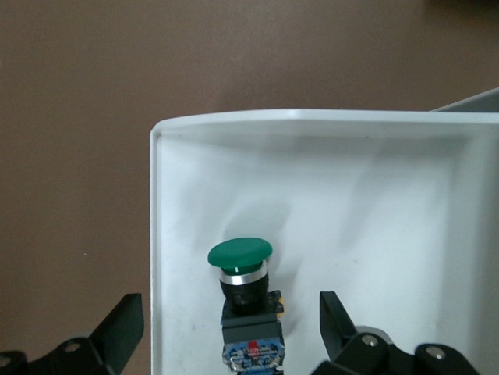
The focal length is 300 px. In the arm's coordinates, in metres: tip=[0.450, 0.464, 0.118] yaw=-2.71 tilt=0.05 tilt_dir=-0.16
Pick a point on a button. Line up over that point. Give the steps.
Button: at (241, 291)
Spot straight below the gripper: (232, 293)
Error right in the picture ≈ 0.005 m
Error up in the picture ≈ 0.001 m
Picture right, in the arm's axes = (cos(yaw), sin(yaw)) = (cos(-2.71), sin(-2.71)) = (-0.908, -0.418)
Picture up, in the arm's axes = (-sin(yaw), cos(yaw)) = (0.418, -0.908)
Move = error right * picture right + error up * picture up = 0.005 * (-0.908, -0.418) + 0.001 * (0.418, -0.908) = (-0.004, -0.003) m
New position = tip + move = (0.450, 0.464) + (-0.004, -0.003) = (0.446, 0.461) m
Length of the move = sqrt((-0.004)^2 + (-0.003)^2) = 0.005 m
Lined up to begin with (within 0.02 m)? 0.005 < 0.02, so yes
